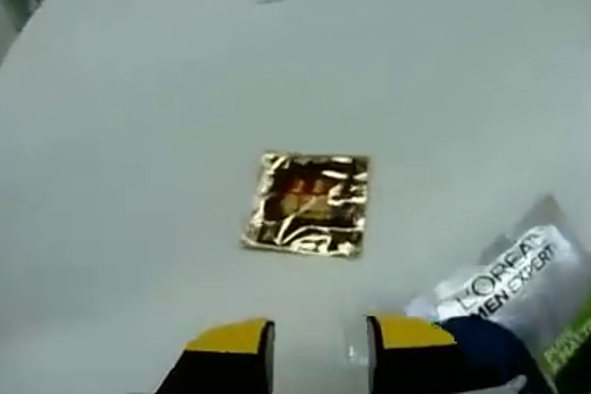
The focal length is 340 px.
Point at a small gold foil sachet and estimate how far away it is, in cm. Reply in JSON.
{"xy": [310, 202], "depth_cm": 18.5}
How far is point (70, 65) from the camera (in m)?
0.32
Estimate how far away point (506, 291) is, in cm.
13.8
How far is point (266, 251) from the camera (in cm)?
17.0
